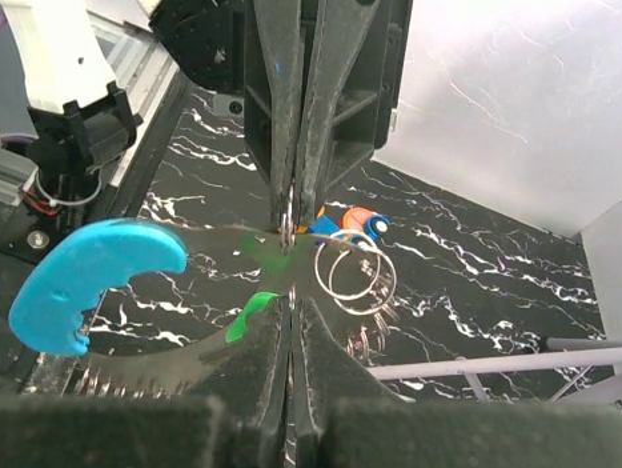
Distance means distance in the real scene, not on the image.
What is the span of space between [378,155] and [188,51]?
54.2 cm

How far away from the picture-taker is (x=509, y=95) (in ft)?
2.48

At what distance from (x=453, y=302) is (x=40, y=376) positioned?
0.51 m

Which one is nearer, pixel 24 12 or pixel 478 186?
pixel 24 12

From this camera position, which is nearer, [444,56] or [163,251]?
[163,251]

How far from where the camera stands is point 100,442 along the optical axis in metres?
0.03

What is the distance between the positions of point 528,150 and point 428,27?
0.884 ft

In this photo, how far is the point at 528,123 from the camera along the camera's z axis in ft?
2.58

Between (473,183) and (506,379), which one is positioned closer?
(506,379)

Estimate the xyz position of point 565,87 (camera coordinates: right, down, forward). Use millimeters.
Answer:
(355, -204, 736)

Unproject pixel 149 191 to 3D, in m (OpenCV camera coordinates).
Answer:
(-0.191, -0.051, 0.616)

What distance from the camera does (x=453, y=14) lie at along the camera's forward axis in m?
0.67

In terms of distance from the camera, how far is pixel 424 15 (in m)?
0.68

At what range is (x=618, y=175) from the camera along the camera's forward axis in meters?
0.84

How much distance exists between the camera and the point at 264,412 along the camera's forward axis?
0.07m

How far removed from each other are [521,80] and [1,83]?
67.8cm

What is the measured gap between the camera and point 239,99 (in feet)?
0.73
